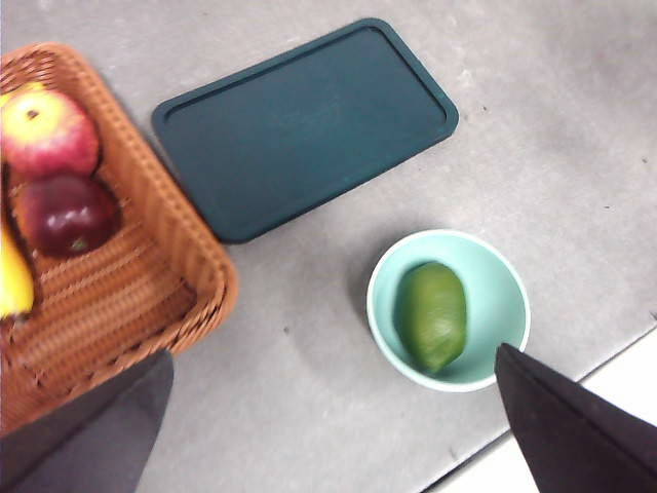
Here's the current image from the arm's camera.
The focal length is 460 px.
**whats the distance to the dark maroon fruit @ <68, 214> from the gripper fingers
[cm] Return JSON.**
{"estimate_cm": 29.3}

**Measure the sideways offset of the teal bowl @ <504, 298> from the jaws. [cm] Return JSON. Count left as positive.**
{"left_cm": -12.8}

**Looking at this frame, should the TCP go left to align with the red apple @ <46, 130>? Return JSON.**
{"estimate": true}

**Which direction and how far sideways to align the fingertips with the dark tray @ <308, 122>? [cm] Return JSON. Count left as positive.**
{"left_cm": 2.8}

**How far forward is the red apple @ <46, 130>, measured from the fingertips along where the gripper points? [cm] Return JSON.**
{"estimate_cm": 25.0}

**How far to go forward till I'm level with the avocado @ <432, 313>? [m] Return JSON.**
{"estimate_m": 0.201}

